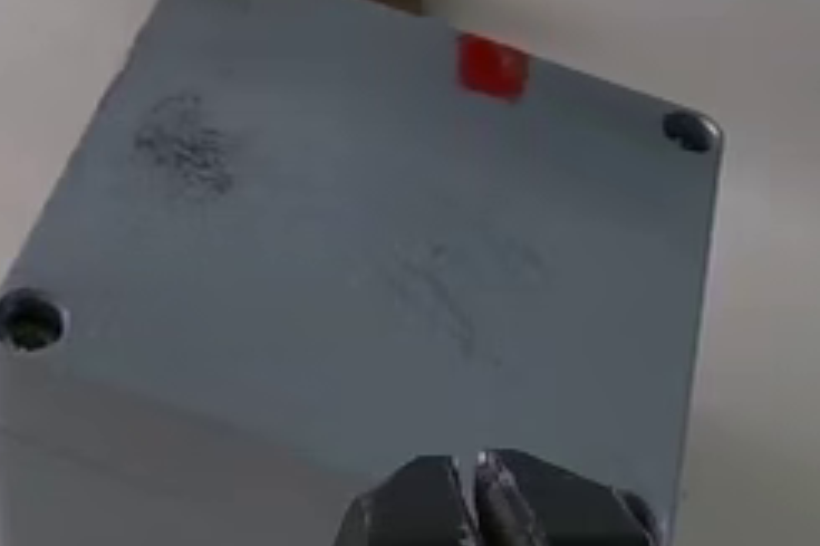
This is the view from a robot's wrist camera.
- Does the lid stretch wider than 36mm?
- Yes
